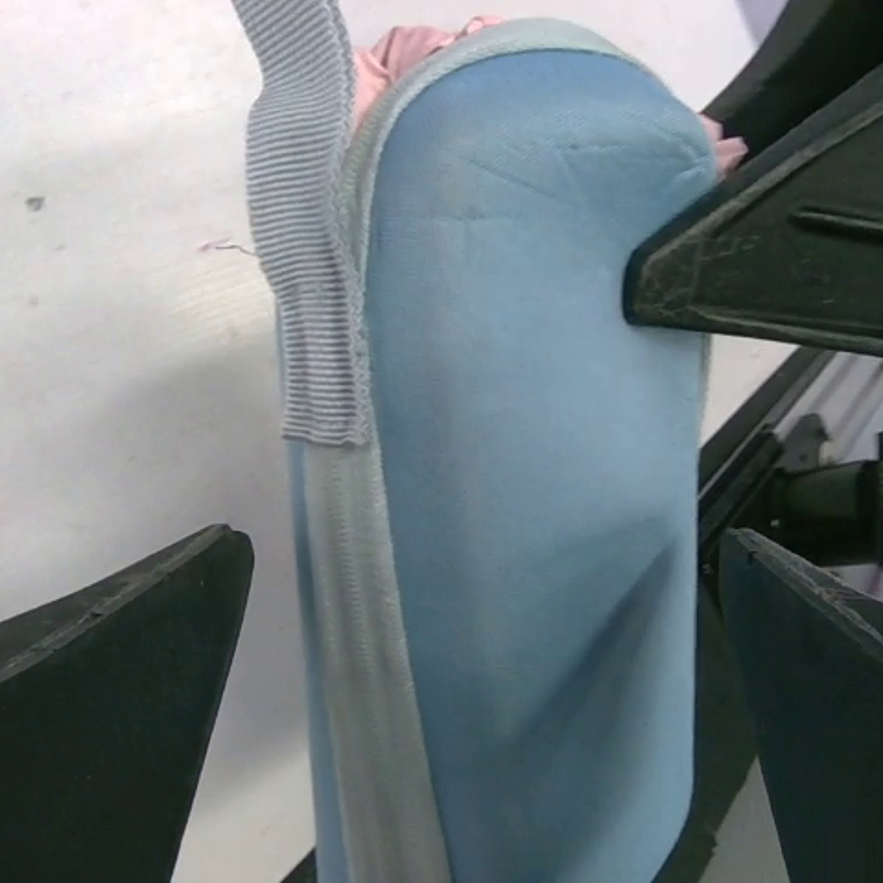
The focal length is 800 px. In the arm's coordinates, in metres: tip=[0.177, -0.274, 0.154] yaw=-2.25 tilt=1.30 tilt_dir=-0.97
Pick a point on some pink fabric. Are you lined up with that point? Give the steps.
Pink fabric: at (410, 43)
Spot straight below the gripper: (478, 541)
Offset right in the image ≈ -0.038 m
Offset up in the image ≈ 0.074 m
Image right, in the arm's axes = (cos(yaw), sin(yaw)) = (cos(-2.25), sin(-2.25)) = (-0.628, -0.778)
Image up, in the arm's axes = (-sin(yaw), cos(yaw)) = (0.778, -0.628)
Move = offset right * image right + offset up * image up = -0.038 * (-0.628, -0.778) + 0.074 * (0.778, -0.628) = (0.081, -0.017) m
Goal = tip + move = (0.177, -0.274) + (0.081, -0.017) = (0.258, -0.291) m
Length of the move = sqrt(0.081^2 + (-0.017)^2) = 0.083 m
Lined up (within 0.02 m)? 0.083 >= 0.02, so no
